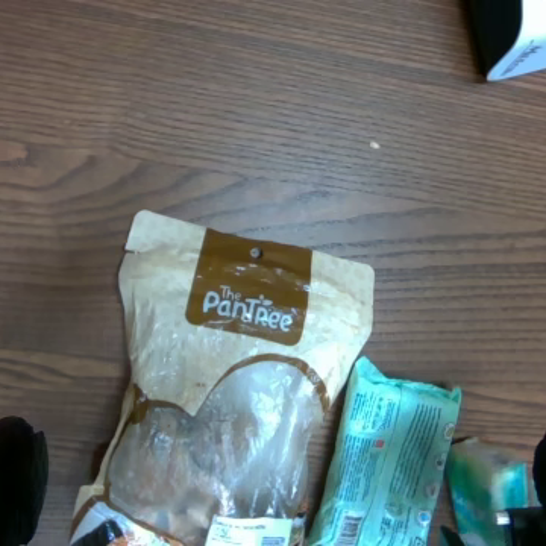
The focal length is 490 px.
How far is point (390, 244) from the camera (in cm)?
33.2
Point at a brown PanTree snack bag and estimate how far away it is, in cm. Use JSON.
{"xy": [251, 310], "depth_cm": 28.7}
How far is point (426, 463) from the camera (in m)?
0.310
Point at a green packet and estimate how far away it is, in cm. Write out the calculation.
Location: (399, 417)
Edges: (336, 450), (442, 477)
Size in pixels = sqrt((442 - 336)^2 + (477 - 450)^2) = 109 px
Physical size: about 7.2 cm
Distance = focal length * physical size / size in pixels = 490 * 7.2 / 109 = 32.4 cm
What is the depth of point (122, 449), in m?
0.275
